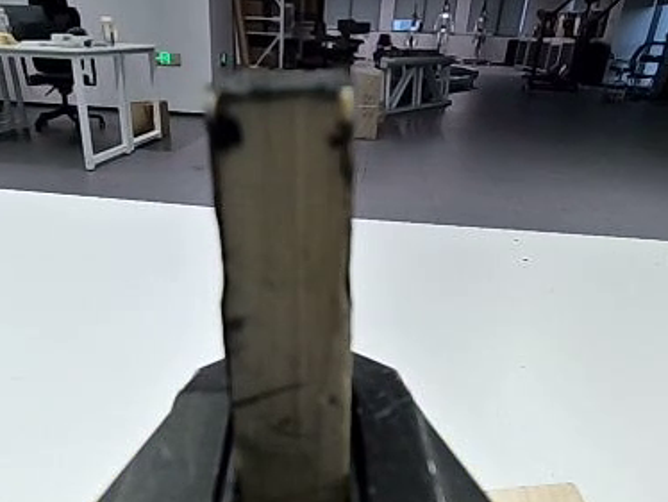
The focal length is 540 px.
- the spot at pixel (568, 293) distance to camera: 0.394 m.
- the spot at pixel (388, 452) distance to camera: 0.062 m.
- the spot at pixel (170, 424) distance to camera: 0.065 m.
